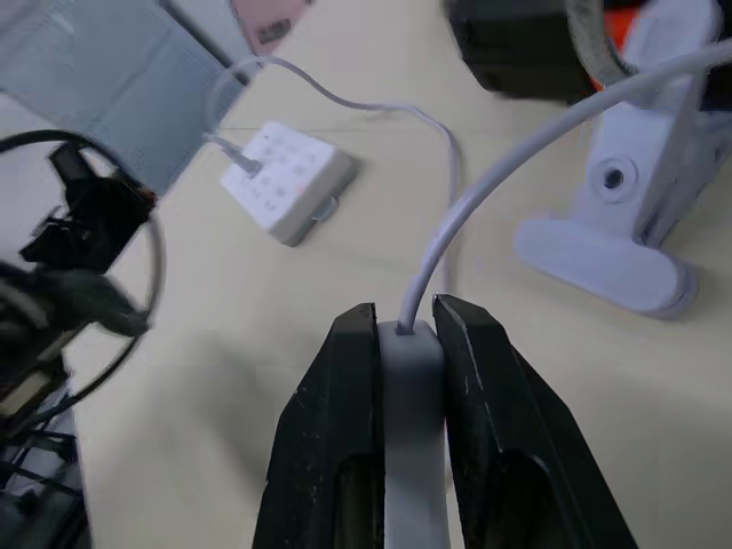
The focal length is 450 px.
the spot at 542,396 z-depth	0.07 meters.
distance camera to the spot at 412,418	0.08 meters.
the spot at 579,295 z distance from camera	0.20 meters.
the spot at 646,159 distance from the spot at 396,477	0.16 meters.
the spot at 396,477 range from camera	0.09 meters.
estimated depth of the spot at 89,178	0.20 meters.
